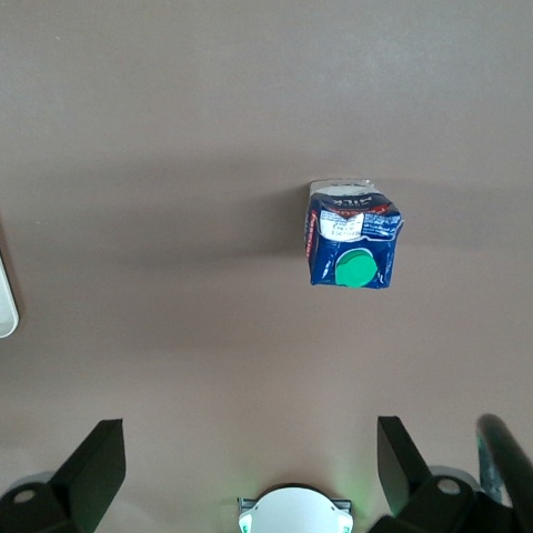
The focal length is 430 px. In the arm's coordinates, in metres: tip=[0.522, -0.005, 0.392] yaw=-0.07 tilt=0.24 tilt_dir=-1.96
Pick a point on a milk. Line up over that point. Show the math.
Milk: pixel (353, 248)
Where the gripper would land: (291, 208)
Error right in the picture ≈ 0.056 m
Error up in the picture ≈ 0.011 m, ignoring height (the point only appears below the landing spot because of the viewpoint)
Picture right, in the arm's axes = (cos(yaw), sin(yaw)) = (cos(-0.07), sin(-0.07)) = (0.998, -0.070)
Picture up, in the arm's axes = (-sin(yaw), cos(yaw)) = (0.070, 0.998)
Move = error right × picture right + error up × picture up = 0.056 × (0.998, -0.070) + 0.011 × (0.070, 0.998) = (0.057, 0.007) m
New position = tip + move = (0.522, -0.005) + (0.057, 0.007) = (0.579, 0.002) m
Length of the move = √(0.057² + 0.007²) = 0.057 m
Lined up to begin with (within 0.02 m)? 0.057 ≥ 0.02, so no
